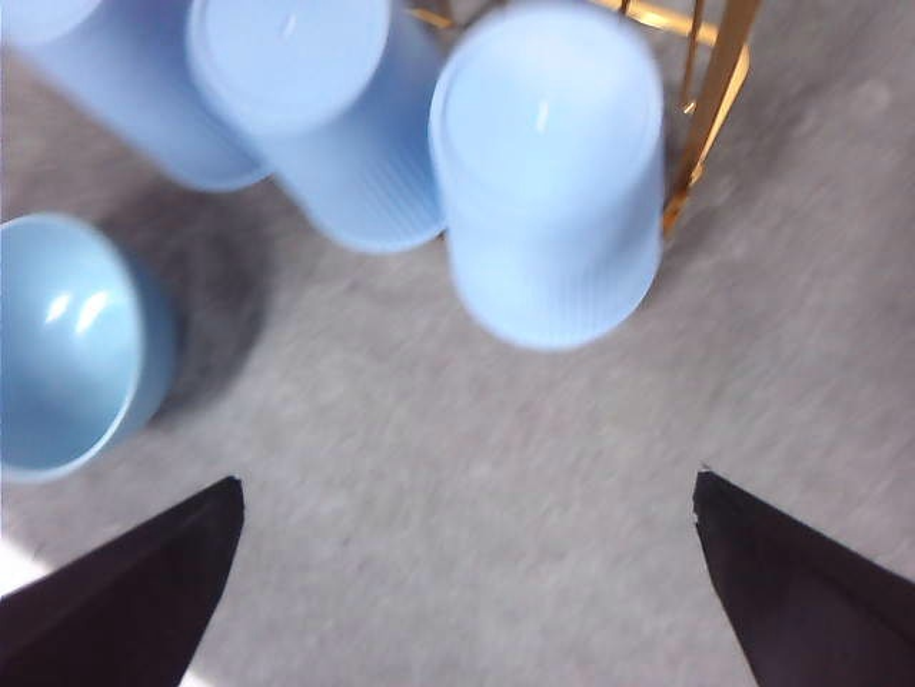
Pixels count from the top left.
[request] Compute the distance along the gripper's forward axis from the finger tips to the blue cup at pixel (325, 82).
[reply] 7.7 cm
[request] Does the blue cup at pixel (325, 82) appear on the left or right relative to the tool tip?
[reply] left
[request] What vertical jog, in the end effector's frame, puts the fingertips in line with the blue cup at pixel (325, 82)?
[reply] 7.4 cm up
